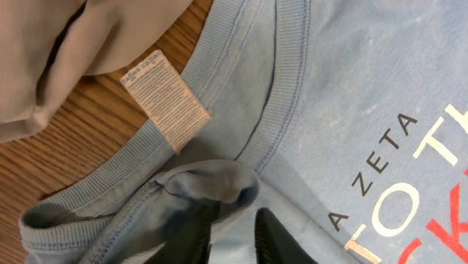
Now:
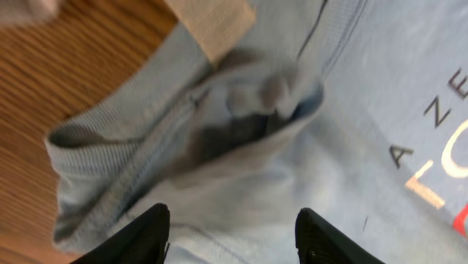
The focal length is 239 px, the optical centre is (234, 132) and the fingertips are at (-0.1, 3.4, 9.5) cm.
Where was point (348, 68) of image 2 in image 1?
[287, 152]
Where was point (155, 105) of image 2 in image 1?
[126, 185]
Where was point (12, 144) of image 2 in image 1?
out of view
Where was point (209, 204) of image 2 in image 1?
out of view
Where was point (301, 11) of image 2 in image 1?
[247, 110]
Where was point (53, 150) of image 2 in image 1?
[25, 230]
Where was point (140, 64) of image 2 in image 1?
[114, 150]
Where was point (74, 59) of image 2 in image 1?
[55, 147]
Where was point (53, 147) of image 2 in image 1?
[25, 227]
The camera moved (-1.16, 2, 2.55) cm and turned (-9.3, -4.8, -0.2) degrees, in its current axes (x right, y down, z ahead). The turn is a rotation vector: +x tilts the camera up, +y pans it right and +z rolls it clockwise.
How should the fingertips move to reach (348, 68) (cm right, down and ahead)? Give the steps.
Same point in image 1: (287, 152)
Lens distortion: small
Without the rotation = (287, 152) rotated by (9.3, 4.8, 0.2) degrees = (308, 113)
Shift in y = 113 − 68 = 45 px
Pixels from centre = 113 − 132 = -19 px
Depth = (focal length × move down − pixels from centre × move ahead) ÷ shift = (239 × 2 − (-19) × 2.55) ÷ 45 = (478 − (-48.45)) ÷ 45 = 526.45 ÷ 45 = 11.7 cm
Right of the camera = (x − centre x) × depth ÷ focal length = (348 − 234) × 11.7 ÷ 239 = 5.6 cm
Down from the camera = (y − centre y) × depth ÷ focal length = (68 − 132) × 11.7 ÷ 239 = -3.1 cm
Offset = (right, down, depth) − fingertips = (5.6, -3.1, 11.7) − (-0.1, 3.4, 9.5) = (5.7, -6.5, 2.2) cm
Between the fingers? no
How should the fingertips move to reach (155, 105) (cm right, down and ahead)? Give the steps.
Same point in image 1: (126, 185)
Lens distortion: small
Without the rotation = (126, 185) rotated by (9.3, 4.8, 0.2) degrees = (151, 144)
Shift in y = 144 − 105 = 39 px
Pixels from centre = 144 − 132 = 12 px
Depth = (focal length × move down − pixels from centre × move ahead) ÷ shift = (239 × 2 − 12 × 2.55) ÷ 39 = (478 − 30.6) ÷ 39 = 447.4 ÷ 39 = 11.5 cm
Right of the camera = (x − centre x) × depth ÷ focal length = (155 − 234) × 11.5 ÷ 239 = -3.8 cm
Down from the camera = (y − centre y) × depth ÷ focal length = (105 − 132) × 11.5 ÷ 239 = -1.3 cm
Offset = (right, down, depth) − fingertips = (-3.8, -1.3, 11.5) − (-0.1, 3.4, 9.5) = (-3.7, -4.7, 2.0) cm
Between the fingers? no
